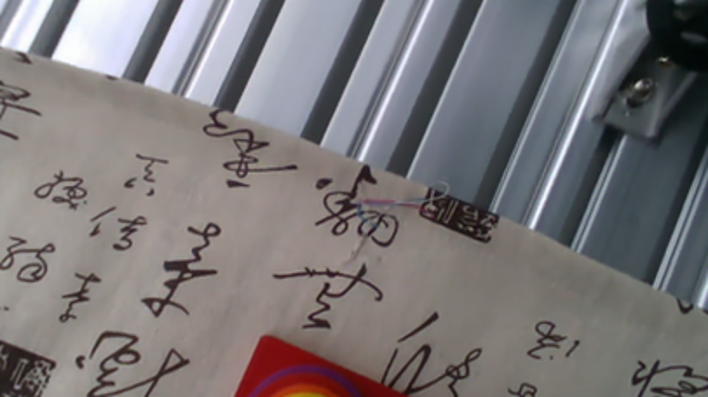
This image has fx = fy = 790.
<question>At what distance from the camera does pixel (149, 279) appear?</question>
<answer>~32 cm.</answer>
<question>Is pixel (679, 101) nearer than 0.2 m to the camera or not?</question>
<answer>No.</answer>
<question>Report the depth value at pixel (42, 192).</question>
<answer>~32 cm.</answer>
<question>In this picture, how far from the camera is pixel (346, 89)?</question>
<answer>~34 cm.</answer>
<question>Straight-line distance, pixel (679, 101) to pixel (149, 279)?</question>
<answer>~23 cm.</answer>
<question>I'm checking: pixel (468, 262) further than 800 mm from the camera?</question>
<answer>No.</answer>
